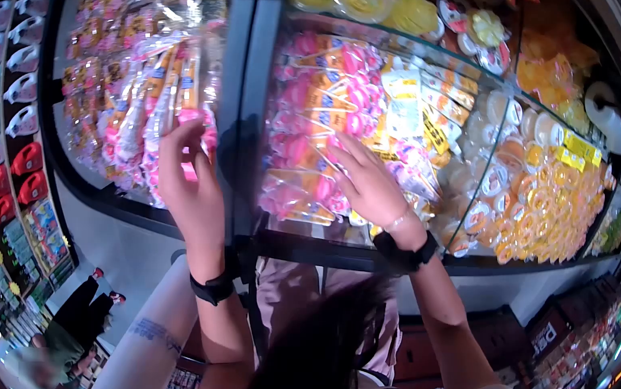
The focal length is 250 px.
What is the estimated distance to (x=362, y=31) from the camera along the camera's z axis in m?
0.36

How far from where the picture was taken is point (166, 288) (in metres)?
0.32

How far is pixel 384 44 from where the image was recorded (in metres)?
0.40

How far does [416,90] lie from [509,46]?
0.669 feet

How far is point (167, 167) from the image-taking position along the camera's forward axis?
201 millimetres

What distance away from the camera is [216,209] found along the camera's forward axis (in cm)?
23.0

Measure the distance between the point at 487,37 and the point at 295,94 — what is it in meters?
0.34

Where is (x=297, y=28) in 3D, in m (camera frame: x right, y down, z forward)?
(-0.022, -0.299, 0.376)

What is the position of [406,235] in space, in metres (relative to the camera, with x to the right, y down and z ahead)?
(0.126, 0.055, 0.304)

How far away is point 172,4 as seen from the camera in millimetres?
284

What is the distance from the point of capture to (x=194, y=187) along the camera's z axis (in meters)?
0.21

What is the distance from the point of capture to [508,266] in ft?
1.56

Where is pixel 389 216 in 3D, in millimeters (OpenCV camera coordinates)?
(104, 30, 315)

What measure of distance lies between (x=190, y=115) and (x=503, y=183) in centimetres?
57.1

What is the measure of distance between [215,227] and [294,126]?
0.28 m

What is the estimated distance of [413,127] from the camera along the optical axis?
1.336 ft
